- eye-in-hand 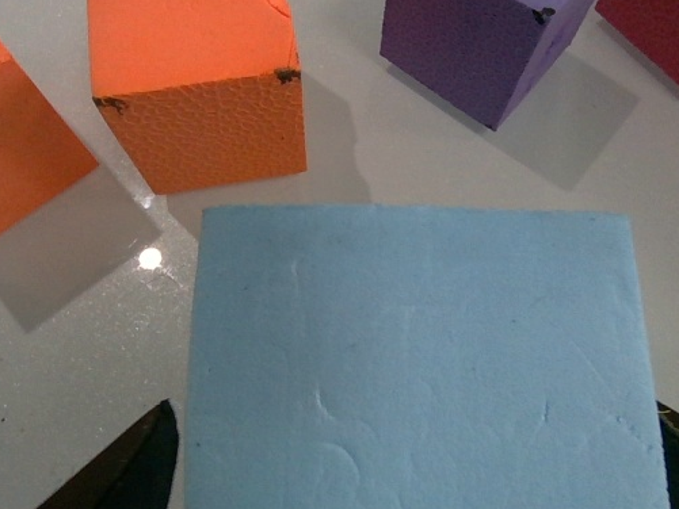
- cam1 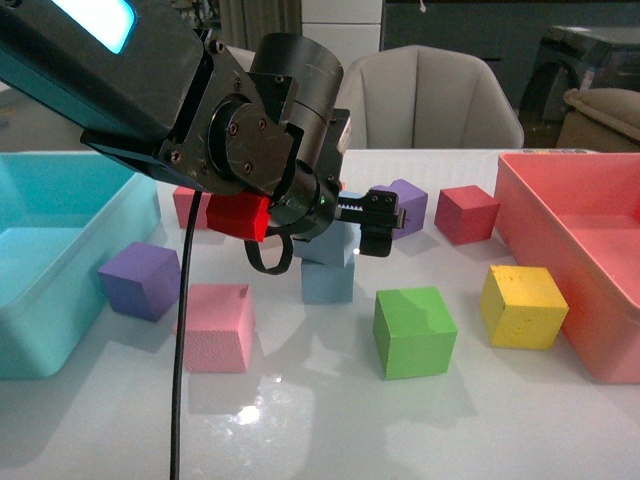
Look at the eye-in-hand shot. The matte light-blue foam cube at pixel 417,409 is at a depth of 6.7 cm.
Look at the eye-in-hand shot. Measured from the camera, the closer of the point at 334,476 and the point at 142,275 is the point at 334,476.
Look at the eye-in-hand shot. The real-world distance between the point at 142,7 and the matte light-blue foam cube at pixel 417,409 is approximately 14.5 cm.
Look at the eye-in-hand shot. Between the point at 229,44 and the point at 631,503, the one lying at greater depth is the point at 229,44.
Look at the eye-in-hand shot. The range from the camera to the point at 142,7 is 15.9 cm.
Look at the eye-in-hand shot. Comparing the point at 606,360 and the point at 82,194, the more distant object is the point at 82,194.
